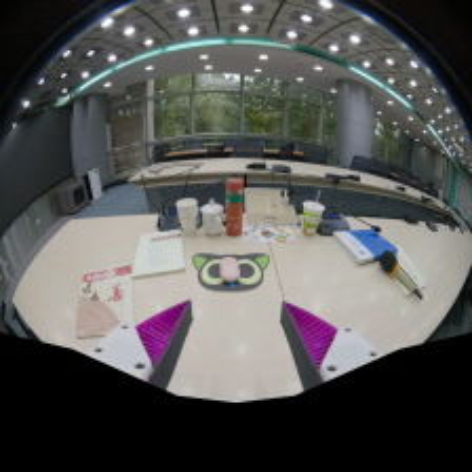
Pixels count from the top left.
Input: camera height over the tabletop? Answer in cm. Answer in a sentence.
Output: The lens's height over the tabletop is 39.3cm.
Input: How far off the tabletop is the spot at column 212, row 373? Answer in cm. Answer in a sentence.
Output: The spot at column 212, row 373 is 0.0cm above the tabletop.
